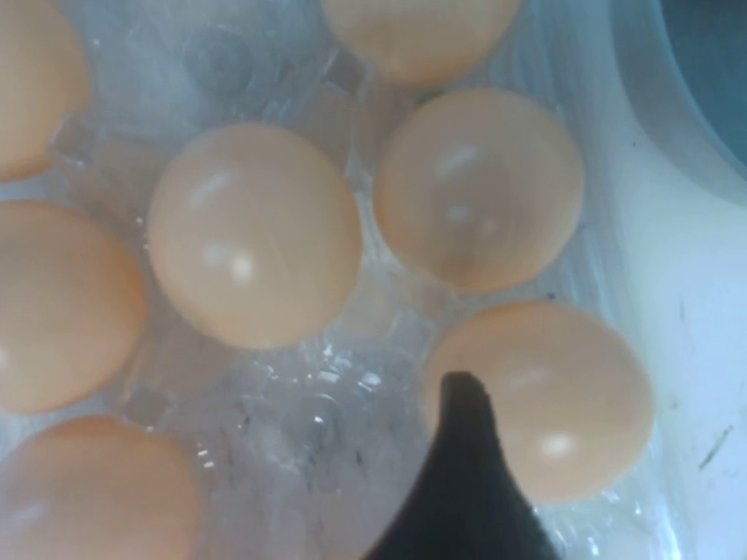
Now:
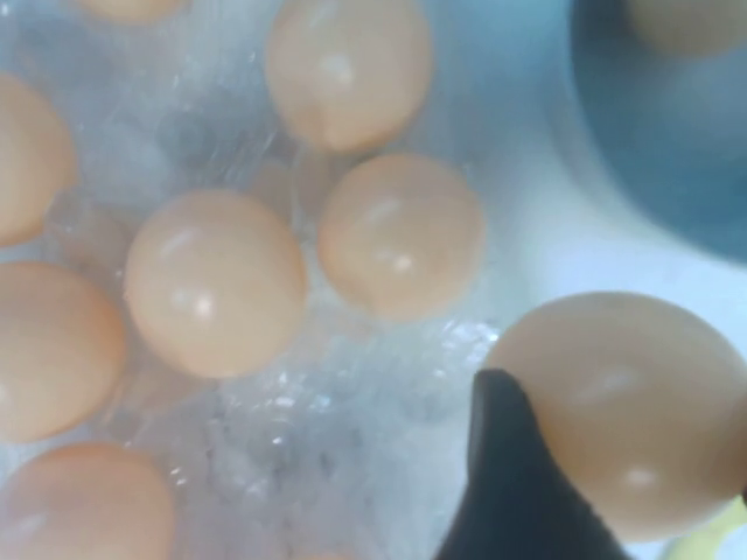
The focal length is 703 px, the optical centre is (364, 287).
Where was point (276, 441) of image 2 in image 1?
[317, 419]
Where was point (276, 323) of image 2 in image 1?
[326, 287]
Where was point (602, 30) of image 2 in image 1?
out of view
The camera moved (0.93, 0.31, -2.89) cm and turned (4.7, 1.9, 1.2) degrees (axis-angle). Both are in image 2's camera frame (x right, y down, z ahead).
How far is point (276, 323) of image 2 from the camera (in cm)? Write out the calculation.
Same point in image 1: (326, 287)
Lens distortion: small
Corrected for the turn = (326, 287) rotated by (-4.7, -1.9, -1.2) degrees = (303, 346)
Parallax in x = 303 - 276 = 27 px
Pixels from centre = 303 - 364 = -61 px
Depth = (focal length * move right - pixels from centre * move ahead) / parallax = (703 * 0.93 - (-61) * (-2.89)) / 27 = (653.79 - 176.29) / 27 = 477.5 / 27 = 17.7 cm
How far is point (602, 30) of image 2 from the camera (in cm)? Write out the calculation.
Same point in image 1: out of view, so can't triangulate
Depth ≈ 20.6 cm
